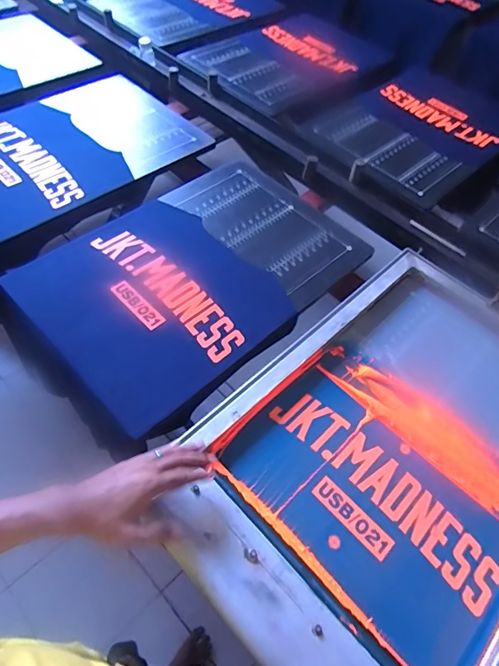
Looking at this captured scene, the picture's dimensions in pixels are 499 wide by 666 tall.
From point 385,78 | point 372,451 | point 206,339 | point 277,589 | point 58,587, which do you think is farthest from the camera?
point 385,78

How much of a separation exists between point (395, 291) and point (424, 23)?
58.27 inches

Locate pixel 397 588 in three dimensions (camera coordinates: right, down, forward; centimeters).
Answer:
(18.1, 31.4, 52.5)

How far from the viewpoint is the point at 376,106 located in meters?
1.197

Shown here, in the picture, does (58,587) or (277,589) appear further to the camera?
(58,587)

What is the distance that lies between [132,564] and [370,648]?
0.928 metres

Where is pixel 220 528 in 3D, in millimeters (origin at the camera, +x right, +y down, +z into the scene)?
(-35, 237, 513)

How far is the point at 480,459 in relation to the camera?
25.09 inches

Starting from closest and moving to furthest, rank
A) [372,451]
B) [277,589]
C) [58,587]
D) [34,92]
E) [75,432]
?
[277,589] → [372,451] → [34,92] → [58,587] → [75,432]

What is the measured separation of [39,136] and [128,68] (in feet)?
1.223

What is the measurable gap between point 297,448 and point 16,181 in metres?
0.781

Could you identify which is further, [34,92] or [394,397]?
[34,92]

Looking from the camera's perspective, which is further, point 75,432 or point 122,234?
point 75,432

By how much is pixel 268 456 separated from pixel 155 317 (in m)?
0.296

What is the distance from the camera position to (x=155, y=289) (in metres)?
0.754

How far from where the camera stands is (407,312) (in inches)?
30.95

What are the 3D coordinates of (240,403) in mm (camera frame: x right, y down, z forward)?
(-13, 103, 621)

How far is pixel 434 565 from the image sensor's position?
54.5 cm

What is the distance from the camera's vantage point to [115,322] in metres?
0.701

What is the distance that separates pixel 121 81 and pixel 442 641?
1307mm

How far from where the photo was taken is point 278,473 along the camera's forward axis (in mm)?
595

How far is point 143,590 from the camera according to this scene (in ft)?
3.909

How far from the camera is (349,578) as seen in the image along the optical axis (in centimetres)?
52.7
